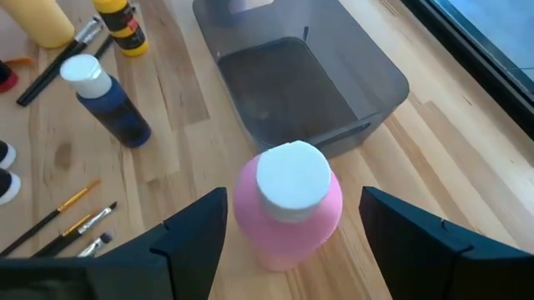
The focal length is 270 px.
Suppose the pink bottle at 288,197 gets packed so it sits right over the tall yellow-orange bottle at 112,16. In the photo, does the pink bottle at 288,197 move right or left?
Answer: left
If a tool must reach the tall yellow-orange bottle at 112,16 from the side facing the pink bottle at 288,197, is that right or left, from the camera's view?
Answer: right
If paint floods the photo upward from the bottom, does the pink bottle at 288,197 stay clear of it longer than the tall yellow-orange bottle at 112,16?
Answer: no
Would the horizontal pixel coordinate of the centre be larger than that of the blue bottle at 101,94?
Answer: yes
